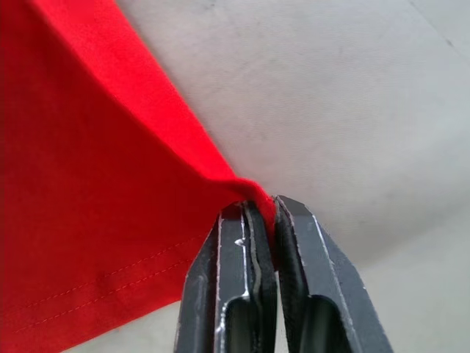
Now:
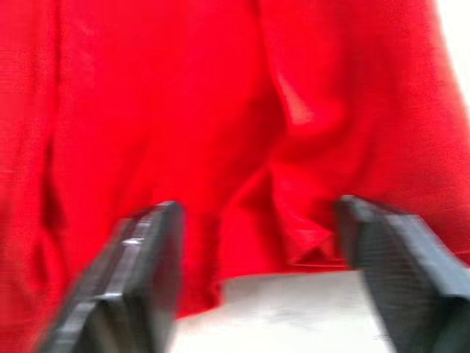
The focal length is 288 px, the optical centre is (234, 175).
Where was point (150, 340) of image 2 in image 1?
on the gripper
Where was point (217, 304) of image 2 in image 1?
out of view
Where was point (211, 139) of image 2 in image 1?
out of view
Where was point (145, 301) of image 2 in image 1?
on the gripper
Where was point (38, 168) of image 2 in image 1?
out of view
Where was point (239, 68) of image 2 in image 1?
out of view
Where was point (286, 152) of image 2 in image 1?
out of view
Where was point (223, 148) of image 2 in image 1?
out of view
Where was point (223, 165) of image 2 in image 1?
out of view
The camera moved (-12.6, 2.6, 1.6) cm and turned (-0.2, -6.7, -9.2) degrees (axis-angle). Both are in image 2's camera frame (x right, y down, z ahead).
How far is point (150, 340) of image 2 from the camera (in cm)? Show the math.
Same point in image 1: it moves with the camera, so can't triangulate
Depth by eye ≈ 6.4 cm
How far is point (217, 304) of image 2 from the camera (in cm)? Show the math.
Same point in image 1: out of view, so can't triangulate
Depth by eye ≈ 10.8 cm
